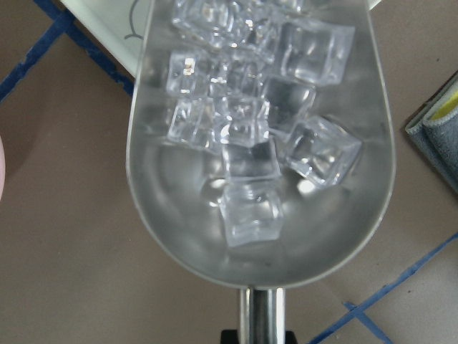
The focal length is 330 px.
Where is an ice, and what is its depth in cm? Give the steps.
Position in the image: (322, 152)
Opposite edges: (292, 131), (348, 170)
Apparent size = √((348 - 292)² + (170 - 131)²) = 68 px
Real size ≈ 2.8 cm
Depth = focal length · real size / apparent size = 330 · 2.8 / 68 = 13.6 cm
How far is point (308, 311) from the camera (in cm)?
35.7
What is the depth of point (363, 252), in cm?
33.9
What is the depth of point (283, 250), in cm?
12.1
